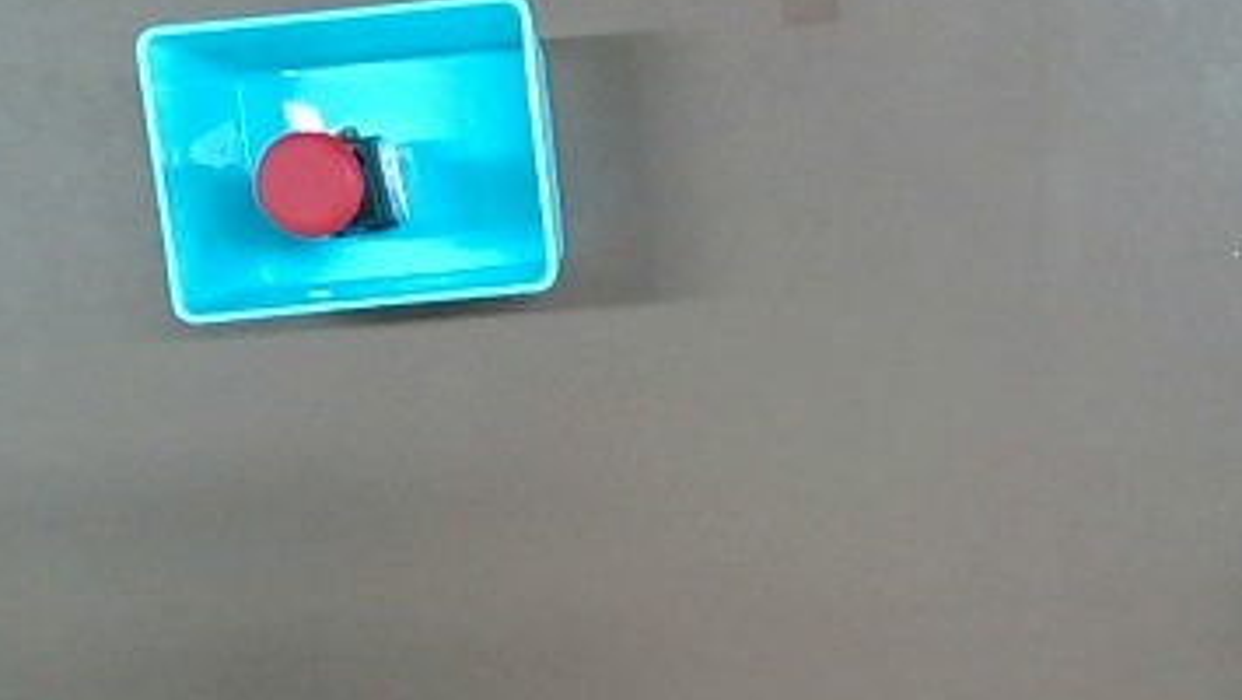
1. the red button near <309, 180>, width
0.039m
